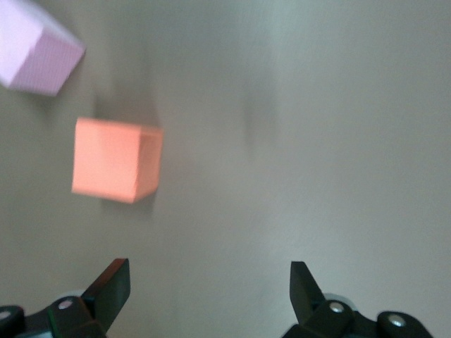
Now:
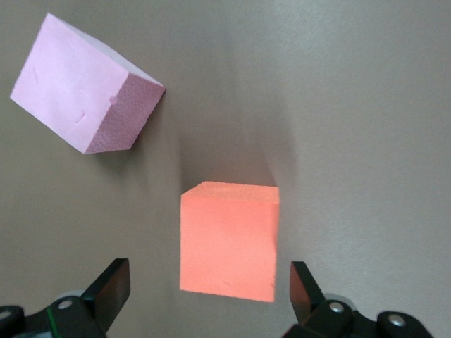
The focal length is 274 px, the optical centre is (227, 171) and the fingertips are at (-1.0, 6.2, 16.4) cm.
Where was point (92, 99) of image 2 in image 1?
[15, 46]
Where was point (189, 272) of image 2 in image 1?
[79, 178]
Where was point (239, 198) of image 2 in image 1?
[117, 127]
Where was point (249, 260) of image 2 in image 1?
[120, 170]
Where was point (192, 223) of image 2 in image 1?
[82, 142]
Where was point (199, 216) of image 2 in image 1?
[88, 138]
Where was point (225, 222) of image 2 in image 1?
[105, 143]
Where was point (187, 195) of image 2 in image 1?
[80, 122]
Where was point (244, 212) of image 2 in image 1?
[119, 136]
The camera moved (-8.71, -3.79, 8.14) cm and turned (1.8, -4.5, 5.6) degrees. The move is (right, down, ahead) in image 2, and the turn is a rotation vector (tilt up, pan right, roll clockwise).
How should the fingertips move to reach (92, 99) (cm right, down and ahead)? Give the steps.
In image 1: (15, 46)
Lens distortion: small
Without the rotation = (15, 46) rotated by (-1.8, 4.5, -5.6) degrees = (40, 82)
Disparity in x = 40 - 92 = -52 px
Pixels from centre = 40 - 227 = -187 px
Depth = (focal length * move right - pixels from centre * move ahead) / disparity = (274 * (-8.71) - (-187) * 8.14) / (-52) = (-2386.54 - (-1522.18)) / (-52) = -864.36 / (-52) = 16.6 cm
Right of the camera = (x - centre x) * depth / focal length = (92 - 227) * 16.6 / 274 = -8.2 cm
Down from the camera = (y - centre y) * depth / focal length = (99 - 171) * 16.6 / 274 = -4.4 cm
Offset = (right, down, depth) - fingertips = (-8.2, -4.4, 16.6) - (-1.0, 6.2, 16.4) = (-7.2, -10.6, 0.2) cm
Between the fingers? no
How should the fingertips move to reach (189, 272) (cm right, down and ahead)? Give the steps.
In image 1: (79, 178)
Lens distortion: small
Without the rotation = (79, 178) rotated by (-1.8, 4.5, -5.6) degrees = (107, 199)
Disparity in x = 107 - 189 = -82 px
Pixels from centre = 107 - 227 = -120 px
Depth = (focal length * move right - pixels from centre * move ahead) / disparity = (274 * (-8.71) - (-120) * 8.14) / (-82) = (-2386.54 - (-976.8)) / (-82) = -1409.74 / (-82) = 17.2 cm
Right of the camera = (x - centre x) * depth / focal length = (189 - 227) * 17.2 / 274 = -2.4 cm
Down from the camera = (y - centre y) * depth / focal length = (272 - 171) * 17.2 / 274 = 6.3 cm
Offset = (right, down, depth) - fingertips = (-2.4, 6.3, 17.2) - (-1.0, 6.2, 16.4) = (-1.4, 0.1, 0.8) cm
Between the fingers? maybe
